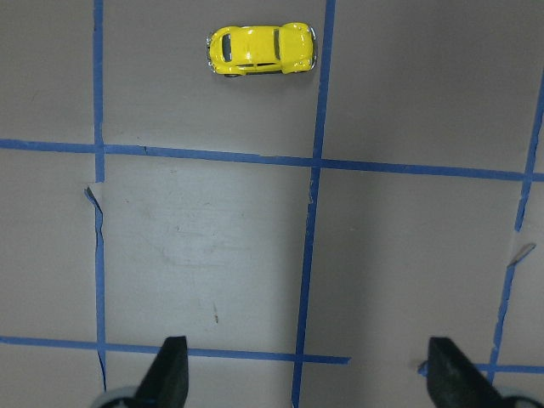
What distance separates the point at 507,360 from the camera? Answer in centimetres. roughly 47.7 cm
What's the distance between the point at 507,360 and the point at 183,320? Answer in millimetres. roughly 394 mm
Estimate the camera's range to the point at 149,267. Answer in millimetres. roughly 455 mm
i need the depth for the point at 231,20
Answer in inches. roughly 16.6 in
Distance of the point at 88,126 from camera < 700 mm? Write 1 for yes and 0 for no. 1
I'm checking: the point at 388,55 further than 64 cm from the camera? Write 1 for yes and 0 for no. 0
